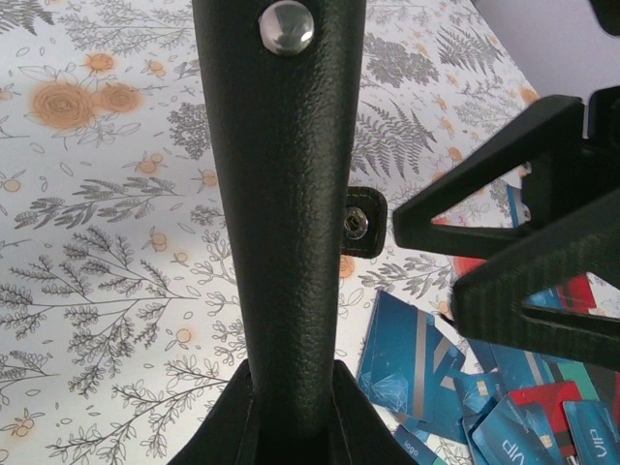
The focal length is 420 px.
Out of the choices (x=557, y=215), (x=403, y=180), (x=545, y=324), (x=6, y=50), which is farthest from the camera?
(x=403, y=180)

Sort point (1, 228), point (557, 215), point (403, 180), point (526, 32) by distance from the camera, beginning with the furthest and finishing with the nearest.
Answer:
point (526, 32), point (403, 180), point (1, 228), point (557, 215)

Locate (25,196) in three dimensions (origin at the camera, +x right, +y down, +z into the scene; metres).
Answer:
(-0.185, -0.024, 0.260)

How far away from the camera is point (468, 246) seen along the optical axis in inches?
6.49

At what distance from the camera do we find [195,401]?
25.0 cm

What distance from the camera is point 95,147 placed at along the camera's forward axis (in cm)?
29.7

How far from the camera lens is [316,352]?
0.066 m

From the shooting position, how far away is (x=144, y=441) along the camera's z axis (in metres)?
0.229

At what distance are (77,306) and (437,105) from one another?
0.444m

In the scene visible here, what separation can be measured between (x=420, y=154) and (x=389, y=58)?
0.145 m

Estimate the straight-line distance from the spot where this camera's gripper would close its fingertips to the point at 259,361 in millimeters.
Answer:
31

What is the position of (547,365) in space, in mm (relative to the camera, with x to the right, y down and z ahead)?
(213, 120, 387)

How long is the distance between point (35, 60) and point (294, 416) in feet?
1.173

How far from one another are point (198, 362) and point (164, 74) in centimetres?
24.7

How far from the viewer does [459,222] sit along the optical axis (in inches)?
16.92

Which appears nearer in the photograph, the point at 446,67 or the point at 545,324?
the point at 545,324

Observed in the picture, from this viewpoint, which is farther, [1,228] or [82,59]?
[82,59]

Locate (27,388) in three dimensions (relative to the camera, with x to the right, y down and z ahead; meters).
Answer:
(-0.153, 0.085, 0.216)

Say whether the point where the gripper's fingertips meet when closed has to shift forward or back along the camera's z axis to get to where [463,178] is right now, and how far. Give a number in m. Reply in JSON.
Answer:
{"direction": "forward", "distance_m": 0.059}

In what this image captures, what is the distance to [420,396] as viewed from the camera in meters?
0.315

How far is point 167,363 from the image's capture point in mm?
253

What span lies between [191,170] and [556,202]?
0.249 metres

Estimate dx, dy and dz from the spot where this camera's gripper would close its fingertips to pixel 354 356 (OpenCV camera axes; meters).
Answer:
(0.035, 0.057, 0.215)

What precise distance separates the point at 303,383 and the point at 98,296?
0.744ft

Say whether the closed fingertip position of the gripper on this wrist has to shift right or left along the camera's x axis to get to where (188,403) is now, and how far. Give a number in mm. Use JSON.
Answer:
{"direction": "left", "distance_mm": 70}

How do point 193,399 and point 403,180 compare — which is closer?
point 193,399

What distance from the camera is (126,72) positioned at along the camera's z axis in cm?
34.0
